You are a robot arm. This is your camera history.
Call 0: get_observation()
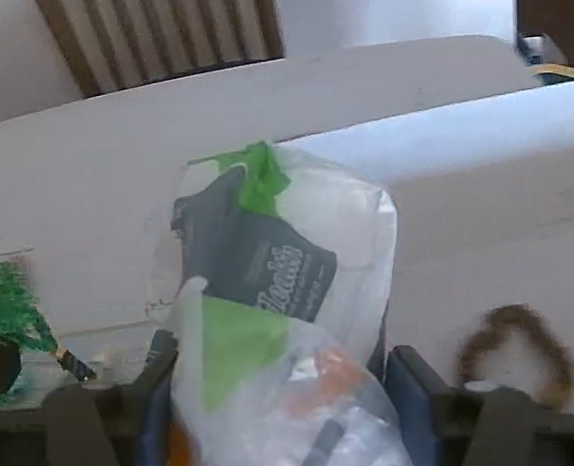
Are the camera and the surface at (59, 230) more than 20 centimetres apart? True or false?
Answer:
true
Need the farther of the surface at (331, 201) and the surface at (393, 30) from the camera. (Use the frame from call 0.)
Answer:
surface at (393, 30)
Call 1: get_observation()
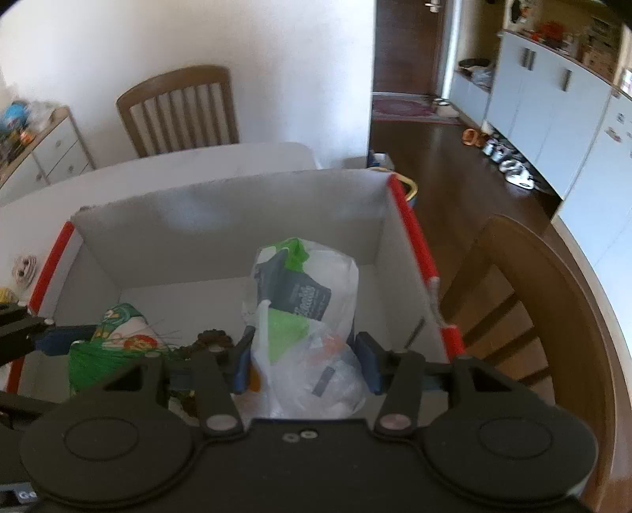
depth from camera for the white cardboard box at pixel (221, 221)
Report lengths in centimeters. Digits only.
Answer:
22.5
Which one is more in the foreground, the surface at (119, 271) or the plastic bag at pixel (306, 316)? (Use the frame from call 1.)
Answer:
plastic bag at pixel (306, 316)
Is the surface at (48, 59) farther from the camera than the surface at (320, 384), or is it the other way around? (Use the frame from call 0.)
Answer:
surface at (48, 59)
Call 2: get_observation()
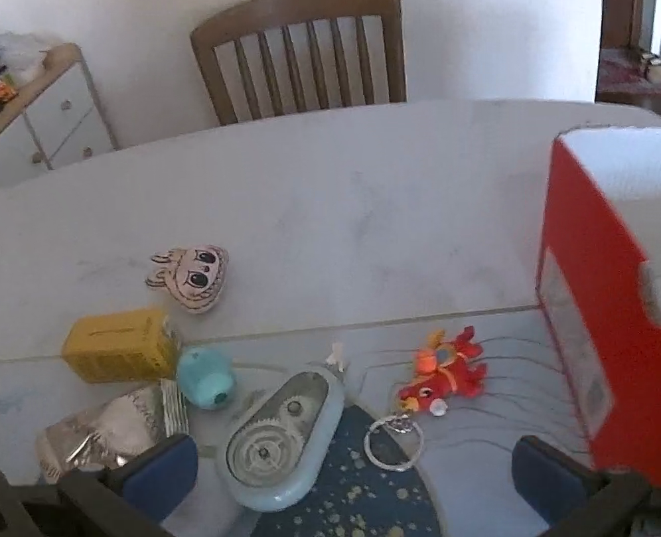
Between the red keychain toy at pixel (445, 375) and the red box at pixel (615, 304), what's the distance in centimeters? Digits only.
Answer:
9.7
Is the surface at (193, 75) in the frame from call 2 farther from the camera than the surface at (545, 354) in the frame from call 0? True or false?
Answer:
true
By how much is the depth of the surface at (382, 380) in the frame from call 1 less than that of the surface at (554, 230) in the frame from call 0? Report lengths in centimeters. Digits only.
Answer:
29.5
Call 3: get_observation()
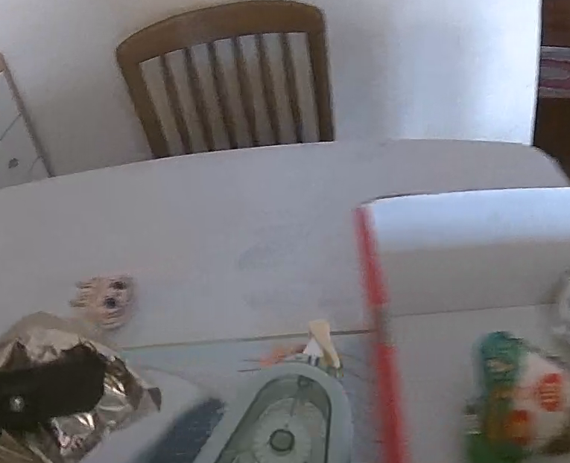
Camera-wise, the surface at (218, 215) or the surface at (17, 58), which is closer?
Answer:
surface at (218, 215)
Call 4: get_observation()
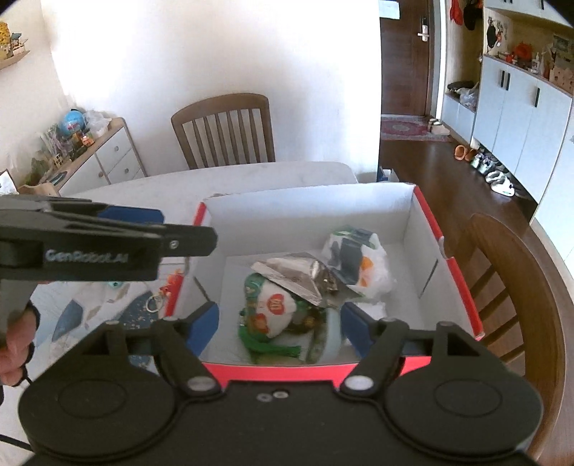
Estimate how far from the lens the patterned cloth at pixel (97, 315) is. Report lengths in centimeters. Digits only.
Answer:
35.5
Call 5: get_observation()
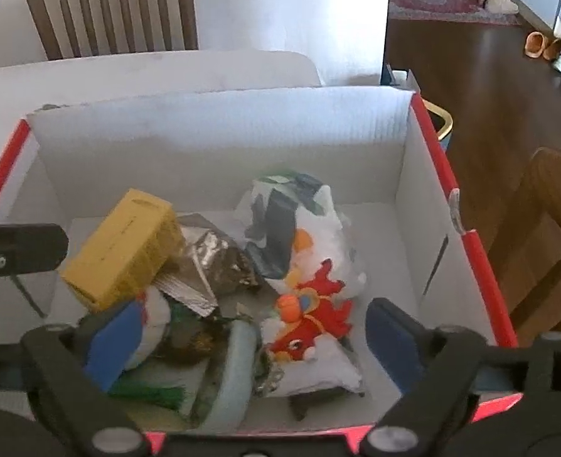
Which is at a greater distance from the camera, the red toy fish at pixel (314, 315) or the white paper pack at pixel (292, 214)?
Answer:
white paper pack
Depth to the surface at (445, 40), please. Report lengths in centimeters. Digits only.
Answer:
209.3
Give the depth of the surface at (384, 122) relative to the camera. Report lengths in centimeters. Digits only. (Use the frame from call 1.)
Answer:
206.2
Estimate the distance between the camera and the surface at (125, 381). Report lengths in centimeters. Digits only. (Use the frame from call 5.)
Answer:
27.2
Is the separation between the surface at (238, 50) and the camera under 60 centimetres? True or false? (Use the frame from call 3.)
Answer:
false
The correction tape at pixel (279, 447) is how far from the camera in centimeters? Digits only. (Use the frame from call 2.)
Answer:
22.6
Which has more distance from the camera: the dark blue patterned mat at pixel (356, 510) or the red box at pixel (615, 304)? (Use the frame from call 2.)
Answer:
dark blue patterned mat
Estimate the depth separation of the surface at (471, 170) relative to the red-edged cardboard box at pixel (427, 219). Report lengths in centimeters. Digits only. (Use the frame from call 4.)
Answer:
150.6
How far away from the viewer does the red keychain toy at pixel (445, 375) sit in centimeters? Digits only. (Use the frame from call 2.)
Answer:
24.3
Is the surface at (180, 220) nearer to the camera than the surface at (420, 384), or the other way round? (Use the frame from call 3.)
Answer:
surface at (420, 384)
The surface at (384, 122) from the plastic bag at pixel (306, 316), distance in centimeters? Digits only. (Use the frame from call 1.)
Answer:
233.9
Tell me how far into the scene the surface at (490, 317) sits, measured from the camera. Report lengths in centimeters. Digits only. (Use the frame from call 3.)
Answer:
40.7
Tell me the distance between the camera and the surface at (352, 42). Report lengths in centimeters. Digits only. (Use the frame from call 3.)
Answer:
124.6
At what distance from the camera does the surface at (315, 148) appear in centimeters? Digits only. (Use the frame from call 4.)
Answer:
127.8
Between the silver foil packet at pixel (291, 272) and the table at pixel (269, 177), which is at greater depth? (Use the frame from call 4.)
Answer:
table
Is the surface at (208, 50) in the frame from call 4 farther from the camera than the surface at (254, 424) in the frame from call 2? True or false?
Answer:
true
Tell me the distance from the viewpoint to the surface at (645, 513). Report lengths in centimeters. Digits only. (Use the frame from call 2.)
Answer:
6.7
